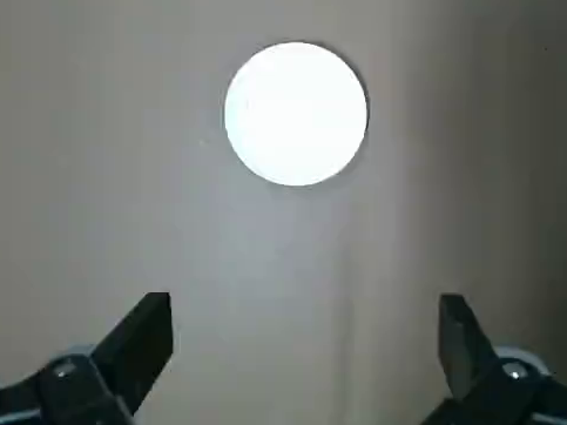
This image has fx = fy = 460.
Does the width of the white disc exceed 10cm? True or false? True
